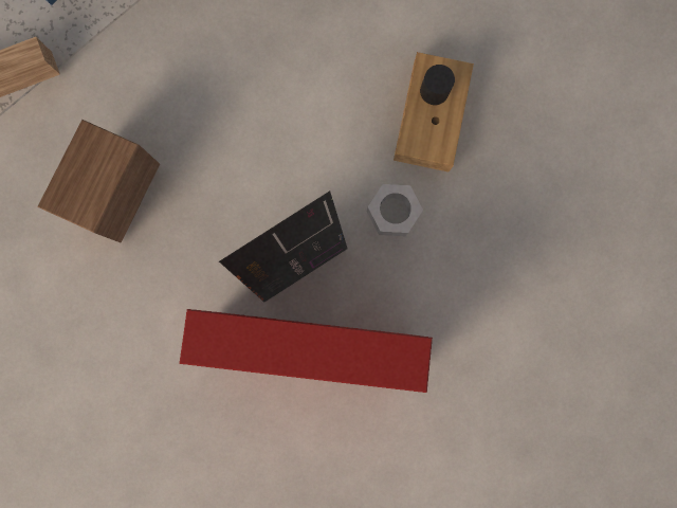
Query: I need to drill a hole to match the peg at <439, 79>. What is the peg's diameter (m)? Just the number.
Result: 0.020
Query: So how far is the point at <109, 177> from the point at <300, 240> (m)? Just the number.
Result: 0.128
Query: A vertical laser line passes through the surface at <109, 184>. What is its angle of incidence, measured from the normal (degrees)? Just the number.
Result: 1
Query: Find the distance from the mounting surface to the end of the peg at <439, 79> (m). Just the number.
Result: 0.021
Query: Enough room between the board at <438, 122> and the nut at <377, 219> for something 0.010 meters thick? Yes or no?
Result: yes
